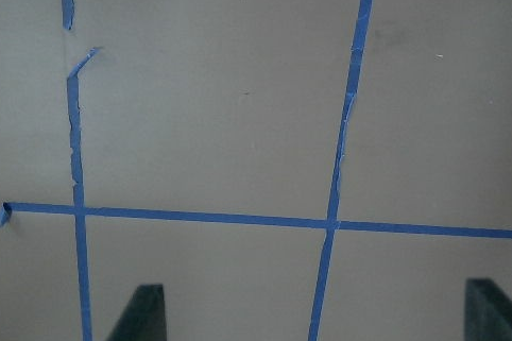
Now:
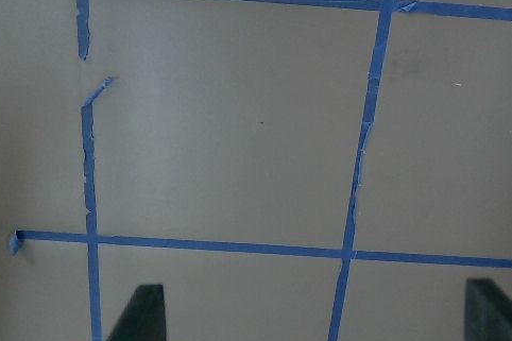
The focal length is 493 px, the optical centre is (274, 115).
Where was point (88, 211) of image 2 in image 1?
[75, 183]
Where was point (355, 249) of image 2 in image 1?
[339, 219]
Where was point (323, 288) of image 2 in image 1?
[308, 258]
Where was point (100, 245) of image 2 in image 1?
[87, 217]
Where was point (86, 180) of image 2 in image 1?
[73, 151]
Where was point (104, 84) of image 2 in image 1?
[89, 54]
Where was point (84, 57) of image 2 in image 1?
[68, 28]
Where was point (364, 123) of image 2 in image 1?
[348, 94]
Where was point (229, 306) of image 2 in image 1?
[216, 276]
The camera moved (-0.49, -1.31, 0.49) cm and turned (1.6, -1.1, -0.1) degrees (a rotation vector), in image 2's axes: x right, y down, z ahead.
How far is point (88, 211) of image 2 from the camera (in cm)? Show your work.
Same point in image 1: (75, 183)
Lens distortion: small
With the camera's turn undone = (75, 183) rotated by (-1.6, 1.1, 0.1) degrees = (85, 196)
Disparity in y = 196 − 211 = -15 px
Pixels from centre = 196 − 115 = 81 px
Depth = (focal length × move down − pixels from centre × move ahead) / disparity = (493 × (-1.31) − 81 × 0.49) / (-15) = (-645.83 − 39.69) / (-15) = -685.52 / (-15) = 45.7 cm
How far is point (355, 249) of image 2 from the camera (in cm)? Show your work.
Same point in image 1: (339, 219)
Lens distortion: small
With the camera's turn undone = (339, 219) rotated by (-1.6, 1.1, 0.1) degrees = (349, 234)
Disparity in y = 234 − 249 = -15 px
Pixels from centre = 234 − 115 = 119 px
Depth = (focal length × move down − pixels from centre × move ahead) / disparity = (493 × (-1.31) − 119 × 0.49) / (-15) = (-645.83 − 58.31) / (-15) = -704.14 / (-15) = 46.9 cm
